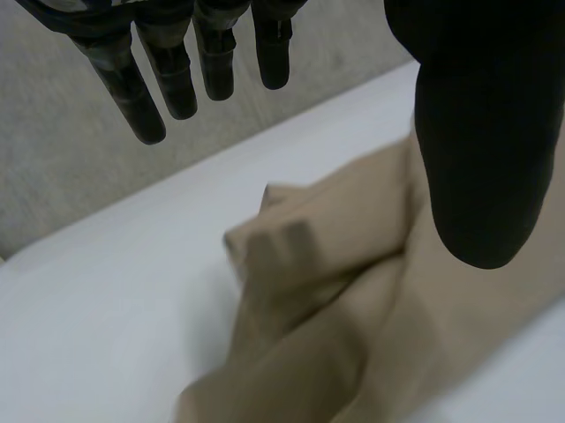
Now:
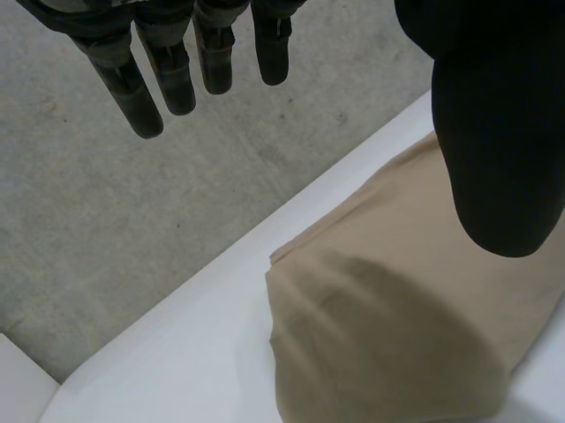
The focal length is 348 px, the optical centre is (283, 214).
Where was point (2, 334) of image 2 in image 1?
out of view
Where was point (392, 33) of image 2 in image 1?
out of view
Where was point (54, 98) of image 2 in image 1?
out of view
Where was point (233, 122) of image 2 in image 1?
out of view
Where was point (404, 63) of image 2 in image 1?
out of view
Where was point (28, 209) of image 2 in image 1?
out of view
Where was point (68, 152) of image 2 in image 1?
out of view
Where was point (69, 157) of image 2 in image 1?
out of view
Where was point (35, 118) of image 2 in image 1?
out of view
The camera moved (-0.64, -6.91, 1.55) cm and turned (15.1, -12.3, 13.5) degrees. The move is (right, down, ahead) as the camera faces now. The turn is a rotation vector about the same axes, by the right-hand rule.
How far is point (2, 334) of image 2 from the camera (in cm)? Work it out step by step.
Same point in image 1: out of view, so can't triangulate
Depth ≈ 62.3 cm
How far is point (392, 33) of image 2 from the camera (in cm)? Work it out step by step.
Same point in image 1: out of view, so can't triangulate
Depth ≈ 77.6 cm
